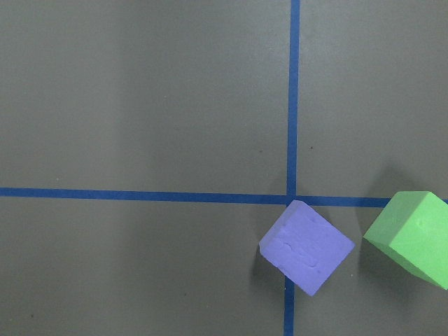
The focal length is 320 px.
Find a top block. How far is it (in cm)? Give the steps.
Location: (302, 244)
Opposite edges: (282, 272), (326, 220)
Size in the image = √((326 - 282)² + (272 - 220)²) = 68 px
Actual size ≈ 5.9 cm
Depth = focal length × actual size / size in the image = 320 × 5.9 / 68 = 27.8 cm
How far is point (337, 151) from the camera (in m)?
0.348
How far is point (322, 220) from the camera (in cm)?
28.6
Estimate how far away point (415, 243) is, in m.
0.277
